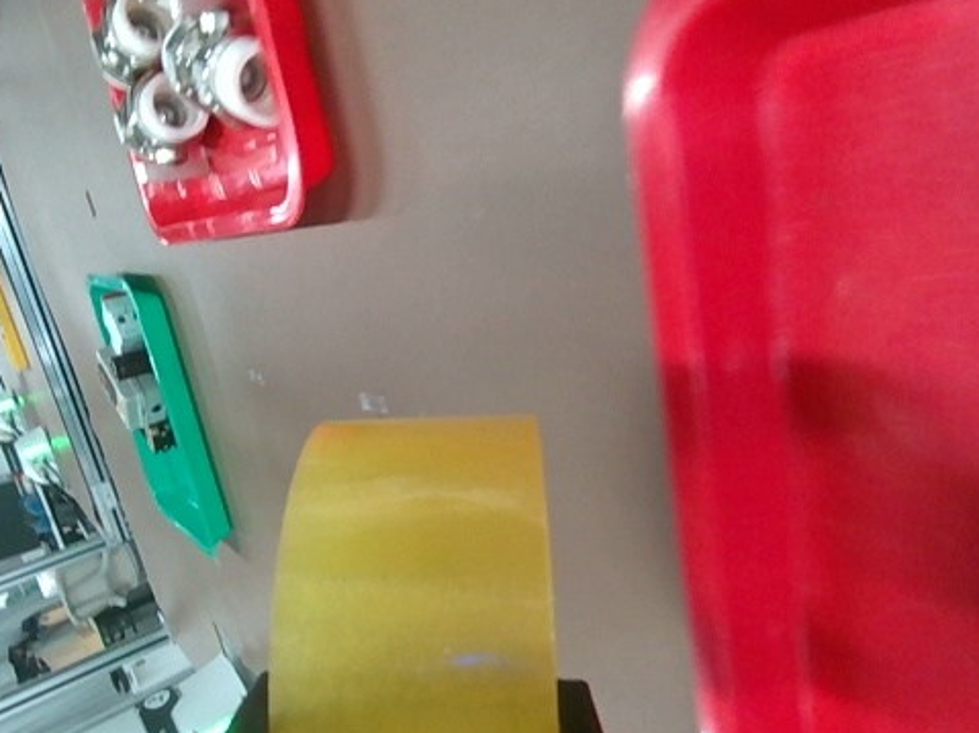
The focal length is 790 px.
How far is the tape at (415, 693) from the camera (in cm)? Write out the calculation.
Physical size: about 5.2 cm
Edges: (271, 672), (555, 666)
Size in the image = sqrt((555 - 271)^2 + (672 - 666)^2) = 284 px
Depth = focal length * physical size / size in the image = 790 * 5.2 / 284 = 14.5 cm
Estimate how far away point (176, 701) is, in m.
1.132
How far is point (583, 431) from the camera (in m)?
0.332
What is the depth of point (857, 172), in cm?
20.1
